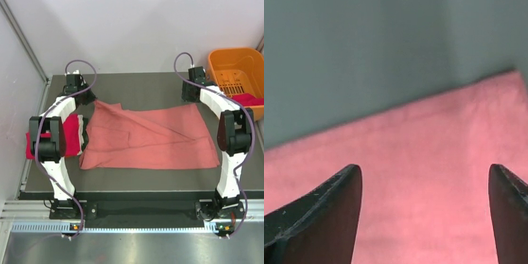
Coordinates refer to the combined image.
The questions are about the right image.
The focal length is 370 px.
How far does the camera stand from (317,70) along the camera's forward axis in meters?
0.21

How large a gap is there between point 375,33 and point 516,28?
0.250ft

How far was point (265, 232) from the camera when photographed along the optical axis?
0.278 feet

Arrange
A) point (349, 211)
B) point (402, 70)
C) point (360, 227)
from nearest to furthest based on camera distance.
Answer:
point (349, 211), point (402, 70), point (360, 227)

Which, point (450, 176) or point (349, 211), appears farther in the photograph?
point (450, 176)

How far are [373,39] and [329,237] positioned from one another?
0.13m

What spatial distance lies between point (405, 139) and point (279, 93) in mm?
76

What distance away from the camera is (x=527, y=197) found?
104 mm

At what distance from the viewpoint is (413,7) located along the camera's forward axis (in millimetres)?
197

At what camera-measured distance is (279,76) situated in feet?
0.70

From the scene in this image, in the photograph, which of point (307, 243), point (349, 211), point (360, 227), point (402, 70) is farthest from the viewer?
point (360, 227)

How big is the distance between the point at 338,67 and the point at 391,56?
0.03 m

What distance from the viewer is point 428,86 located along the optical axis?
20.5cm

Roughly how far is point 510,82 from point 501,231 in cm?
10.1

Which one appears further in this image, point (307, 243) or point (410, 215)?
point (410, 215)

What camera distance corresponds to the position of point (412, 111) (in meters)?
0.21

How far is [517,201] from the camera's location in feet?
0.34

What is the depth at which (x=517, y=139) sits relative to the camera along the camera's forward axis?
0.673 feet

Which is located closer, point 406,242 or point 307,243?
point 307,243

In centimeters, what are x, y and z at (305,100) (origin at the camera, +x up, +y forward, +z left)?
(1.8, 21.5, 5.1)

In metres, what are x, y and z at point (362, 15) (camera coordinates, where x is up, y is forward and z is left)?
(0.063, 0.201, 0.018)

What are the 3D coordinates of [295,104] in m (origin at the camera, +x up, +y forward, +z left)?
(0.016, 0.216, 0.056)
